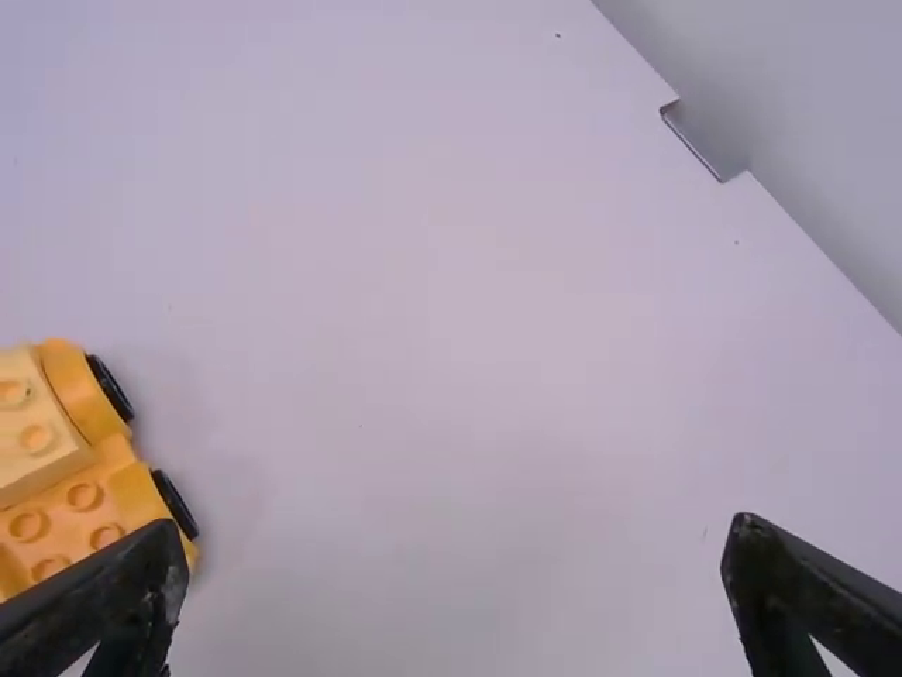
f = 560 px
Is the yellow vehicle near (55, 460) positioned to the left or right of the gripper in this frame? Answer: left
Teleop check — nudging the hand 13 centimetres forward, would it still be short of the yellow vehicle near (55, 460)? Yes or no? Answer: no
